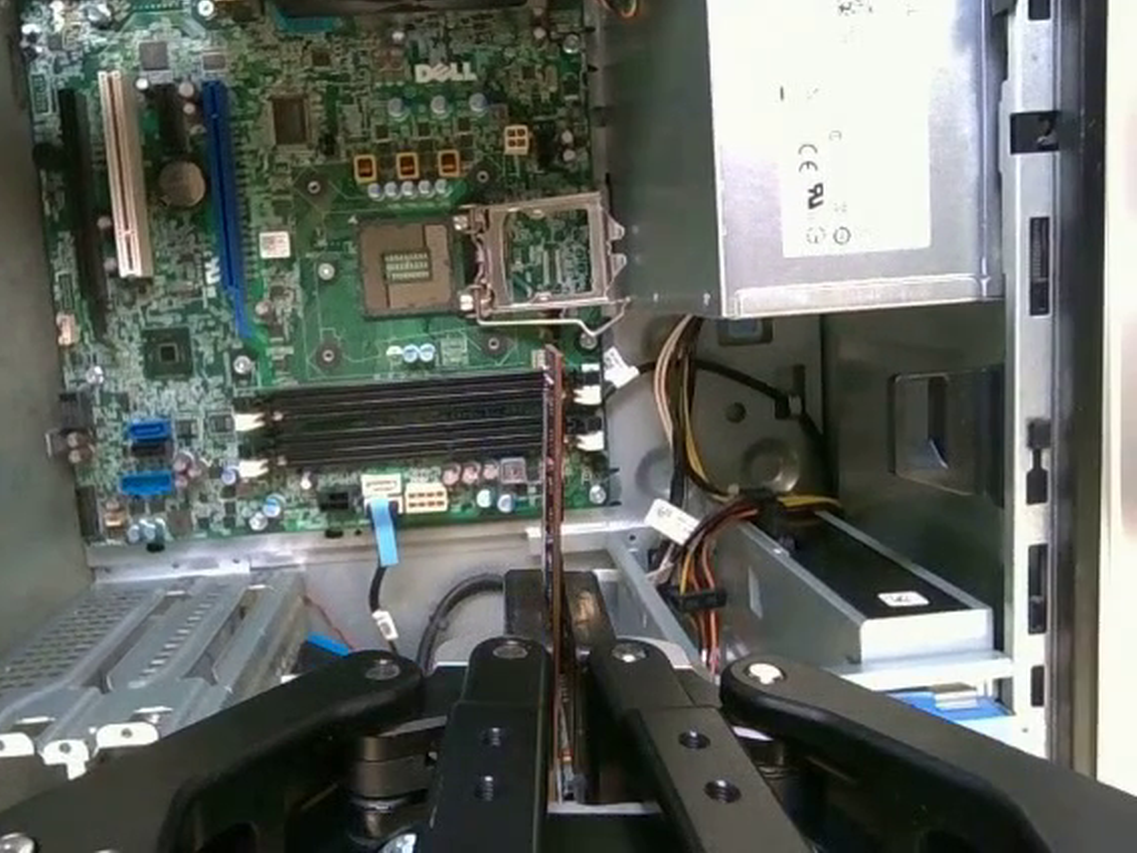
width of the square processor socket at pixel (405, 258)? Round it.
I'd say 4 centimeters.
